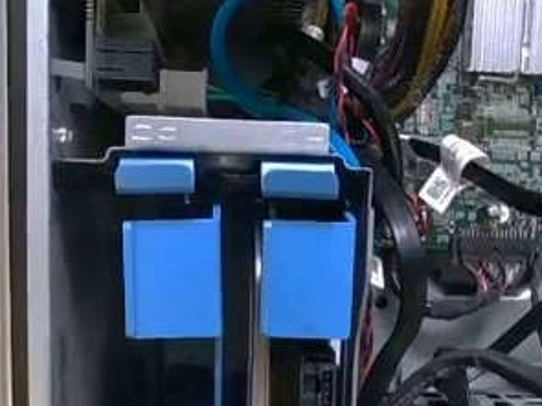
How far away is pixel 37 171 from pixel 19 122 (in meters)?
0.010

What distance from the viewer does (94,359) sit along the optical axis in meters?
0.202

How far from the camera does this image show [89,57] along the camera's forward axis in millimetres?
169

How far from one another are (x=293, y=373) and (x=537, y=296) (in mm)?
157

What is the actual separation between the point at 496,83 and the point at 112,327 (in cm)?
18.0

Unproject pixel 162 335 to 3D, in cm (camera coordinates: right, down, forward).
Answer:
(-2.4, 2.9, 15.7)

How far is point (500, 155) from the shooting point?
300 mm

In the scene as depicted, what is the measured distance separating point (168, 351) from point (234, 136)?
0.164m

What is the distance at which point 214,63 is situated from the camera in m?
0.223

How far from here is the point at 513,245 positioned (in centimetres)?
29.7

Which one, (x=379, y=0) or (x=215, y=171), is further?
(x=379, y=0)

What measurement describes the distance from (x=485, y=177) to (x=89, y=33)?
11.0 cm

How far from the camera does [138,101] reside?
203 millimetres

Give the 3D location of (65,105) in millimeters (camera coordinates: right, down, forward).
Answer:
(-44, -21, 161)

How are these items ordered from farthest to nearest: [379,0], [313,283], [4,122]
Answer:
1. [4,122]
2. [379,0]
3. [313,283]

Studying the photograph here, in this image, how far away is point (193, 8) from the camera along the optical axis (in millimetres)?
254

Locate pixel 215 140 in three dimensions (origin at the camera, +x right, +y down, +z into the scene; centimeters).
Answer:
(-1.2, -1.3, 15.9)

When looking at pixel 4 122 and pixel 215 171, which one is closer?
pixel 215 171

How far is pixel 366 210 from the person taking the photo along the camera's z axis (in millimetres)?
162

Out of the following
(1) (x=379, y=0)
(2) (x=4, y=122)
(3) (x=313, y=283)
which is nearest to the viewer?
(3) (x=313, y=283)

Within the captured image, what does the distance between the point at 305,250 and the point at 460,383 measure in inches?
3.98

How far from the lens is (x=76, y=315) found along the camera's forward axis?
17.7cm
